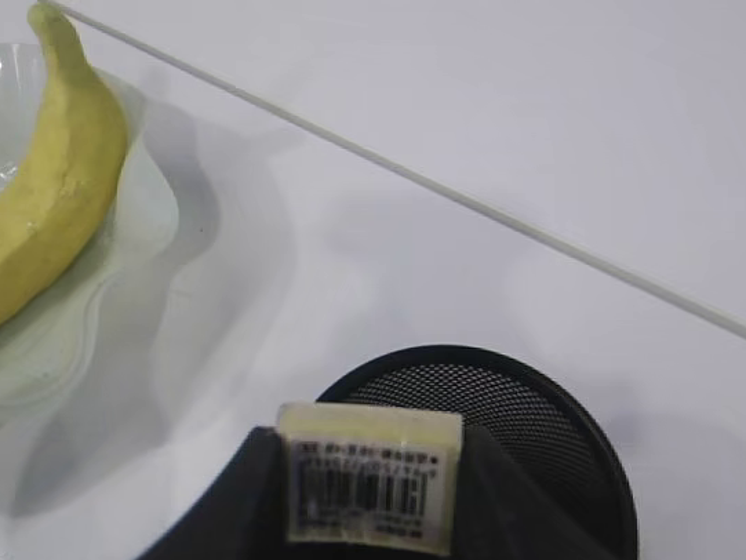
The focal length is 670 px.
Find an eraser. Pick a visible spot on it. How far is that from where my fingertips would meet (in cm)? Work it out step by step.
Where the fingertips would meet: at (364, 446), depth ≈ 12.1 cm
Eraser: at (371, 476), depth ≈ 11.1 cm
Ahead = object depth - fingertip depth = 11.1 - 12.1 = -1.0 cm
Right of the fingertips ≈ 0.1 cm
Down from the fingertips ≈ 0.3 cm
Total distance = √(ahead² + right² + down²) = √((-1.0)² + 0.1² + 0.3²) = 1.0 cm
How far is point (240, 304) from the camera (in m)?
0.31
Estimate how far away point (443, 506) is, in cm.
11.1
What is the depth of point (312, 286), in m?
0.31
